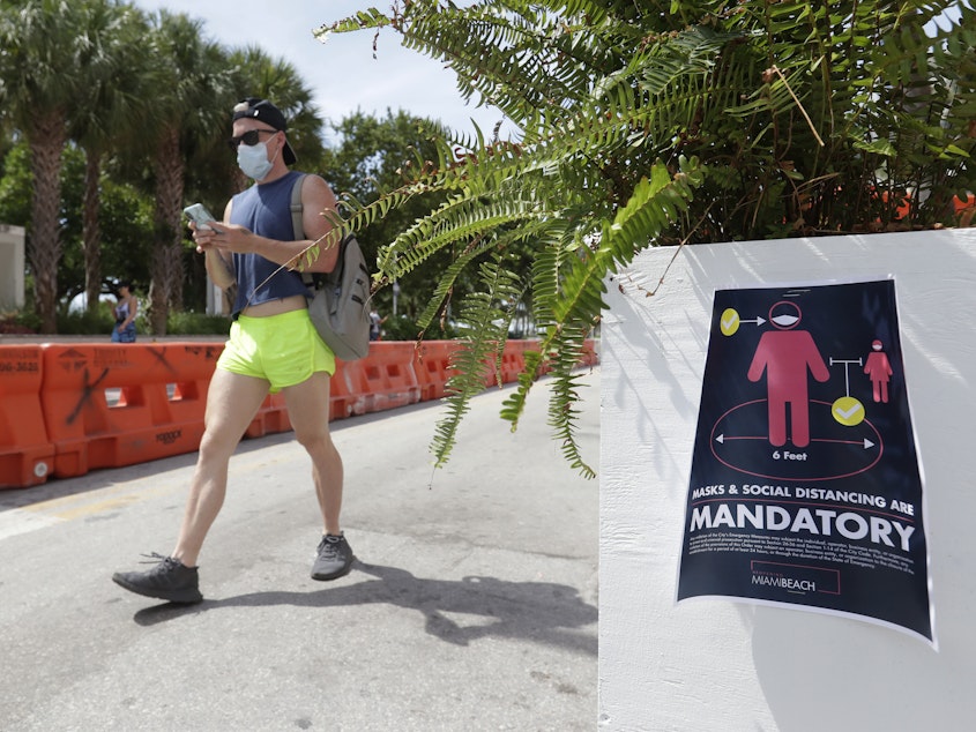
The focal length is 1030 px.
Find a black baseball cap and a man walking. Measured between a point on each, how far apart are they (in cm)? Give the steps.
Black baseball cap: pixel (267, 118), depth ≈ 330.6 cm
Man walking: pixel (261, 346), depth ≈ 317.8 cm
Gap in the image plane ≈ 73.8 cm
Depth gap = 330.6 - 317.8 = 12.8 cm
Straight-line distance = sqrt(gap in the image plane^2 + depth gap^2) = sqrt(73.8^2 + 12.8^2) = 74.9 cm
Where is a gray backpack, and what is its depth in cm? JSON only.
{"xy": [337, 293], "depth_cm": 320.3}
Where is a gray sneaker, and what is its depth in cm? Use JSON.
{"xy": [163, 581], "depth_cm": 301.6}
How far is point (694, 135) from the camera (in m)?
1.78
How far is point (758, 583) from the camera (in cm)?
178.6
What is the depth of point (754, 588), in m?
1.79
